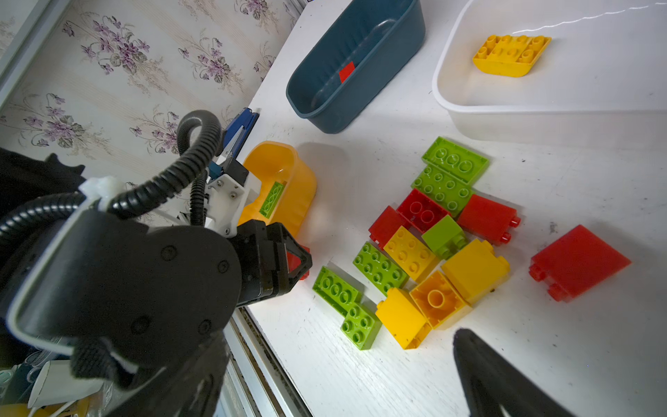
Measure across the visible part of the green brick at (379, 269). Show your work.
Real size ≈ 3.1 cm
Opposite edges: (369, 280), (389, 259)
Apparent size = √((389 - 369)² + (280 - 259)²) = 29 px
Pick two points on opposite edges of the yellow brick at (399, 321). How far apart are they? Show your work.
Real size ≈ 3.3 cm
Opposite edges: (388, 330), (417, 307)
Apparent size = √((417 - 388)² + (330 - 307)²) = 37 px
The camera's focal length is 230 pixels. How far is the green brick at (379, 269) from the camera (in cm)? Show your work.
Distance from the camera = focal length × real size / apparent size = 230 × 3.1 / 29 = 24.6 cm
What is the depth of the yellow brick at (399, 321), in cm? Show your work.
Distance from the camera = focal length × real size / apparent size = 230 × 3.3 / 37 = 20.5 cm
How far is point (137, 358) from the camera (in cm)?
8.7
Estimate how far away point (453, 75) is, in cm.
26.5
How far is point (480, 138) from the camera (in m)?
0.25
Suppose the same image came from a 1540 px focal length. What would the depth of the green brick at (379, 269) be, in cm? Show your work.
Distance from the camera = focal length × real size / apparent size = 1540 × 3.1 / 29 = 164.6 cm
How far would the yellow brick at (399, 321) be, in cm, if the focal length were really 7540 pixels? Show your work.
Distance from the camera = focal length × real size / apparent size = 7540 × 3.3 / 37 = 672.5 cm
